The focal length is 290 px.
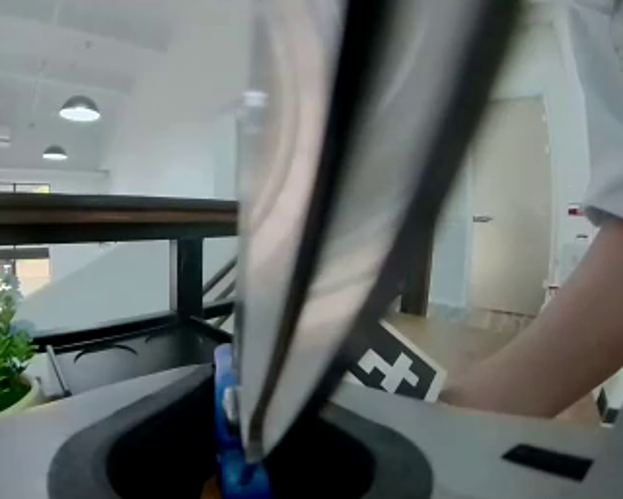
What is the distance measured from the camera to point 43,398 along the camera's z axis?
0.739 feet

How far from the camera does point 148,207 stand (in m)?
0.46

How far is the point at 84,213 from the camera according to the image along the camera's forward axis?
0.36m

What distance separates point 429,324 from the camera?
0.72 meters

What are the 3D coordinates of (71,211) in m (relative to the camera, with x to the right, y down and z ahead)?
(-0.360, -0.054, 0.347)

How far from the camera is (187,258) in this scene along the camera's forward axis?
548mm

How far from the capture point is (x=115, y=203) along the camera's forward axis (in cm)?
40.9

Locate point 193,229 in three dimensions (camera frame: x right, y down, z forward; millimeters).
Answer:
(-231, -39, 548)

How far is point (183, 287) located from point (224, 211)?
7.18 inches

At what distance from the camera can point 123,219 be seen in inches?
16.59

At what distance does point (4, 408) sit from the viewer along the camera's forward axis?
18.0 centimetres

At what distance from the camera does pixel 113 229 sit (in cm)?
41.4

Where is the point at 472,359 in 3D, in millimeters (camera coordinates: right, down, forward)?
(299, 200, 525)
